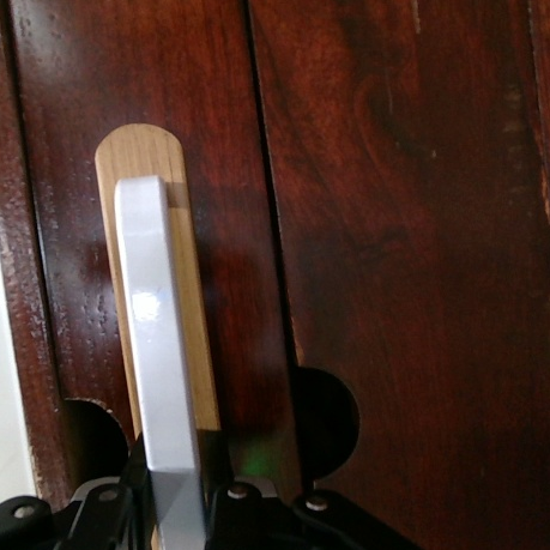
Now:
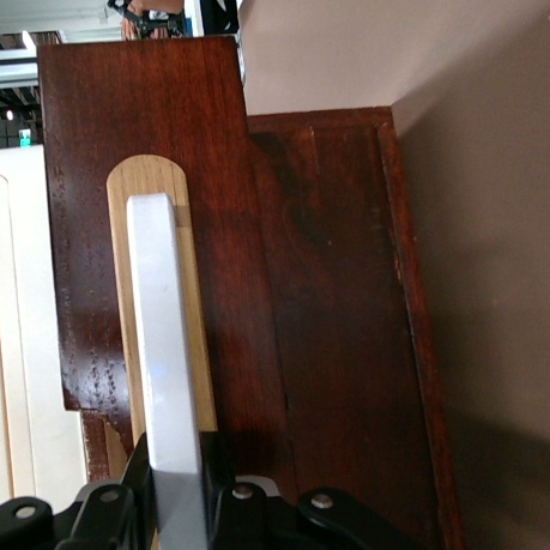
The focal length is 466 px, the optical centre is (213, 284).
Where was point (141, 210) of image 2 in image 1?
moved
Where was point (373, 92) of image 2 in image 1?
out of view
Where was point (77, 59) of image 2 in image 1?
moved
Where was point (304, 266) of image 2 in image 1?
[391, 194]
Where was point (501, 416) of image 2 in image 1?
out of view
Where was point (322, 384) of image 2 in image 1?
[415, 385]
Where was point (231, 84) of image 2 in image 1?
moved
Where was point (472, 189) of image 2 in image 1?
out of view
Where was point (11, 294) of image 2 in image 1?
out of view
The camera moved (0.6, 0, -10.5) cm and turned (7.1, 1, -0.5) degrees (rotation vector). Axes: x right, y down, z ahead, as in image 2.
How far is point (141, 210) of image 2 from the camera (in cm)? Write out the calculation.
Same point in image 1: it moved, so can't triangulate
Estimated depth ≈ 15.2 cm
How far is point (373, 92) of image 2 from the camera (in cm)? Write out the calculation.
Same point in image 1: out of view, so can't triangulate
Estimated depth ≈ 30.3 cm
